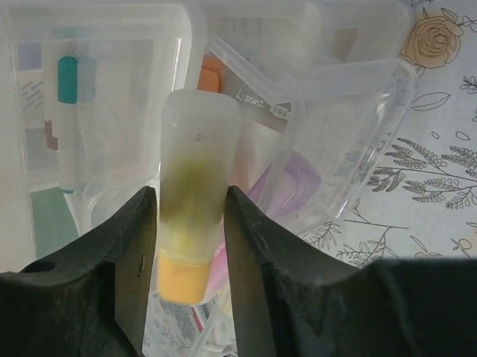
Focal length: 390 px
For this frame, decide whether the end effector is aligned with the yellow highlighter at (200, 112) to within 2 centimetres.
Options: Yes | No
No
